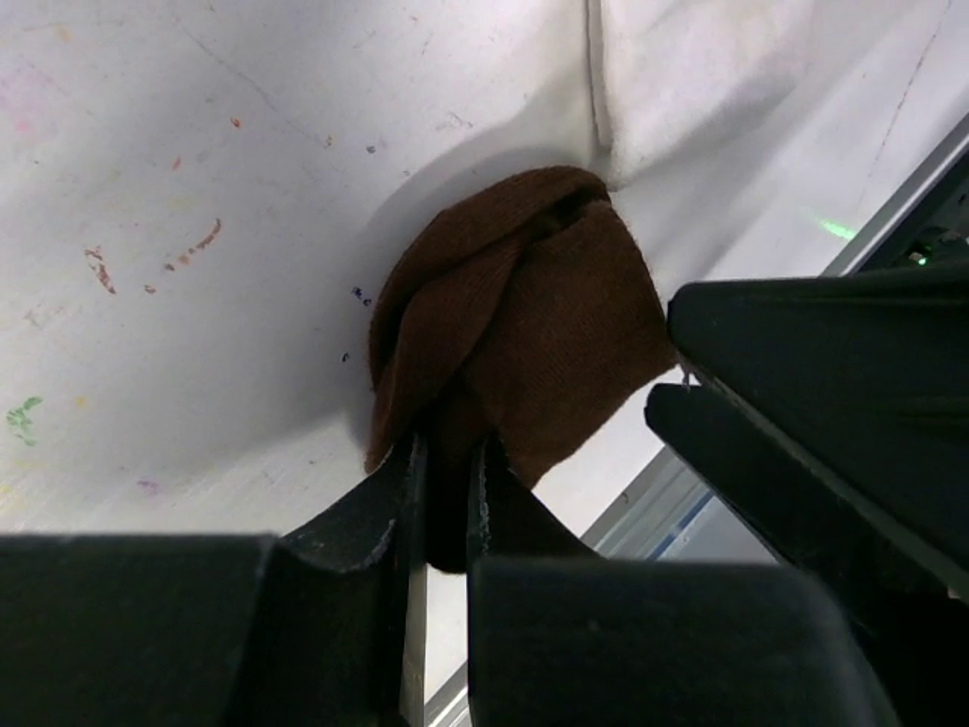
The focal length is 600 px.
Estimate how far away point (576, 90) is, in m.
0.144
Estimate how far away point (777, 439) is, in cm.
10.7
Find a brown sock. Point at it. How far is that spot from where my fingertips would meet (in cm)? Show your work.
Where the fingertips would meet: pixel (458, 437), depth ≈ 14.9 cm
Brown sock: pixel (520, 324), depth ≈ 12.6 cm
Forward = object depth − fingertip depth = 12.6 − 14.9 = -2.3 cm
Right of the fingertips ≈ 1.4 cm
Down from the fingertips ≈ -2.7 cm
Total distance = √(forward² + right² + down²) = √((-2.3)² + 1.4² + (-2.7)²) = 3.8 cm
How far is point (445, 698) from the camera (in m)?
0.074
